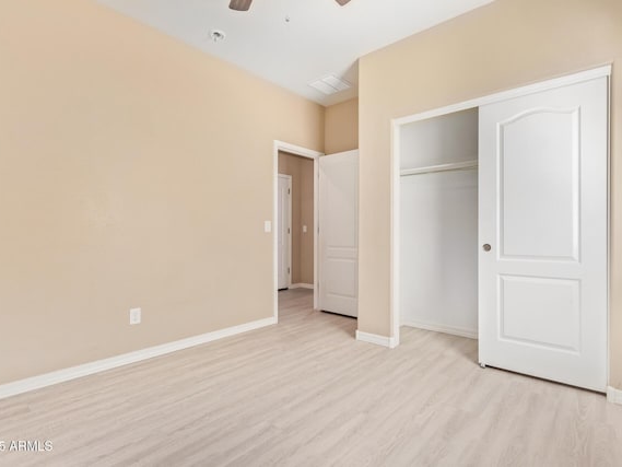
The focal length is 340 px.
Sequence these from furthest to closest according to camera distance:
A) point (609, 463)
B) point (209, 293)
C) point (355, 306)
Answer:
1. point (355, 306)
2. point (209, 293)
3. point (609, 463)

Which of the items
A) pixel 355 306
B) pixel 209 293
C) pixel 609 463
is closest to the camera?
pixel 609 463

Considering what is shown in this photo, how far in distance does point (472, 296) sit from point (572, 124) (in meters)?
1.80

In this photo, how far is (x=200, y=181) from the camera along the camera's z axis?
3401mm

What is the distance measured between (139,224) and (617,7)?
378 centimetres

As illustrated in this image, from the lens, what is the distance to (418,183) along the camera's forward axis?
3750mm

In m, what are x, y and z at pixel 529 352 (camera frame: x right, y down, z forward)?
(1.62, 0.88, 2.44)

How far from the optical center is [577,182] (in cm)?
224

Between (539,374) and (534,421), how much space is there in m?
0.65

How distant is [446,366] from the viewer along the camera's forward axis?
2684 millimetres

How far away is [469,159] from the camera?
11.0ft

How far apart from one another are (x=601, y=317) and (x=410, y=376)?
1323 mm

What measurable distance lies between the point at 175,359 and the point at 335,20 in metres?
3.20

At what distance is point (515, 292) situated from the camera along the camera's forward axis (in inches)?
99.2

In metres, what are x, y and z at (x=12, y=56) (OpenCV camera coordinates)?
(-2.02, -1.20, 2.39)

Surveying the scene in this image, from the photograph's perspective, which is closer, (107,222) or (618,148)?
(618,148)

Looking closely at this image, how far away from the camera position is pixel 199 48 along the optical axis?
338cm

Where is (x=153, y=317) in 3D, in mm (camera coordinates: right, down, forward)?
(-1390, 746, 3074)

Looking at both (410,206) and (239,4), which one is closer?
(239,4)

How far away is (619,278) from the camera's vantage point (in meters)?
2.06

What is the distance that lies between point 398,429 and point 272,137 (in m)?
3.28

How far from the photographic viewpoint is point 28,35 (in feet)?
8.05

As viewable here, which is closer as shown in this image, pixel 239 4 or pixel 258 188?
pixel 239 4
